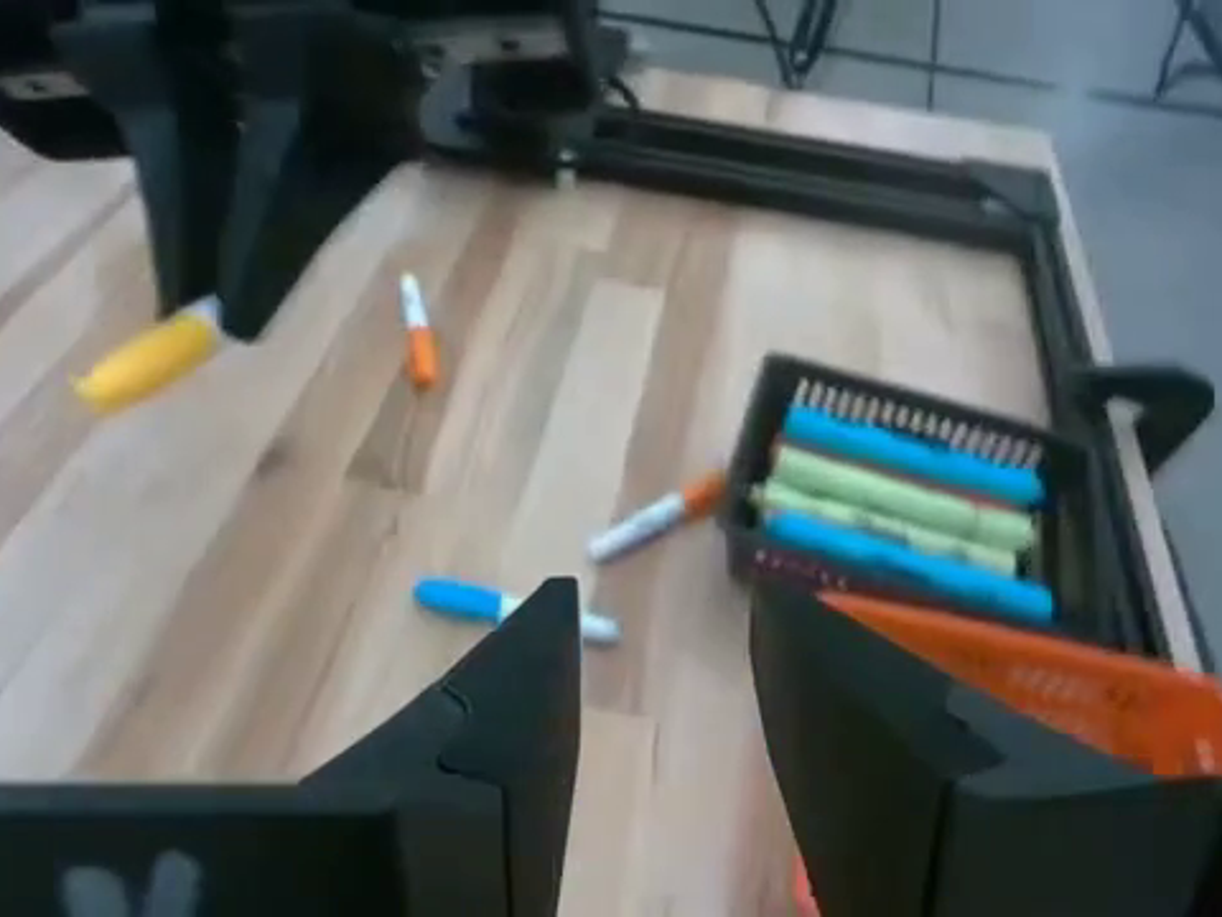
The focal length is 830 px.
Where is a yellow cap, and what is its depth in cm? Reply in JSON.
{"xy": [171, 347], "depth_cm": 19.0}
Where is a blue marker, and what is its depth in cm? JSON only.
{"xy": [856, 441], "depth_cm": 38.9}
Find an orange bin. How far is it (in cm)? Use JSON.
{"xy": [1146, 711], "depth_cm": 30.9}
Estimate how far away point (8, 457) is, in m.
0.395
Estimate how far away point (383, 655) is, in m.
0.343
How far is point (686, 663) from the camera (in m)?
0.350
